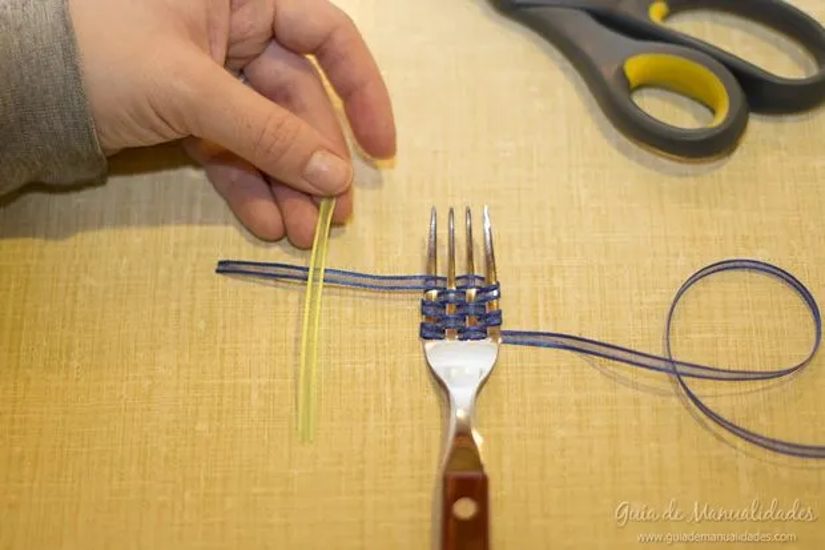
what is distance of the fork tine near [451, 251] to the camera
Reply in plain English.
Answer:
The fork tine near [451, 251] is at a depth of 403 mm.
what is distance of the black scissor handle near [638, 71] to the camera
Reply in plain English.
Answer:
The black scissor handle near [638, 71] is at a depth of 426 mm.
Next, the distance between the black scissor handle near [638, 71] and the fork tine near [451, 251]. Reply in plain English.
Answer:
As the crow flies, the black scissor handle near [638, 71] to the fork tine near [451, 251] is 90 mm.
